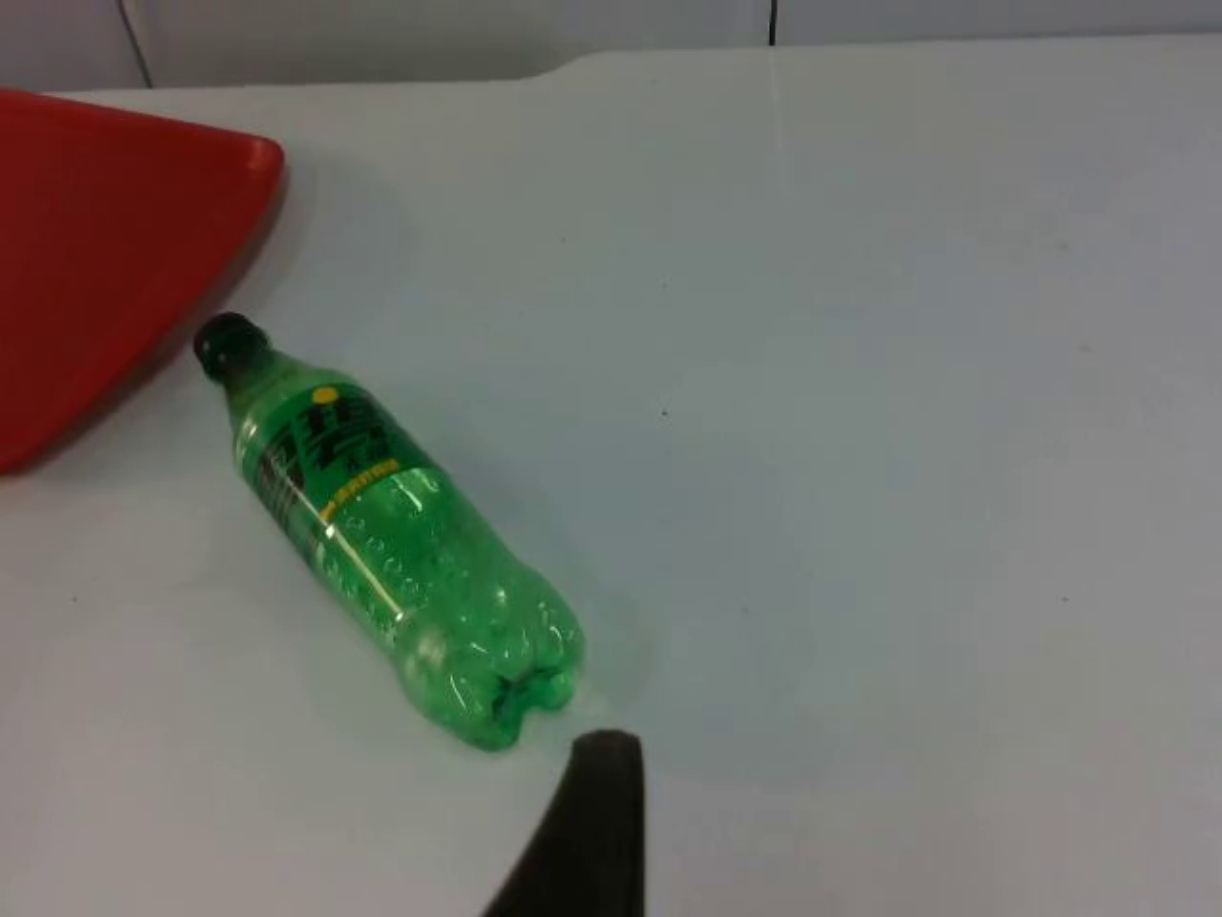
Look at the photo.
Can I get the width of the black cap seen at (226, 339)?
Approximately 2.9 cm.
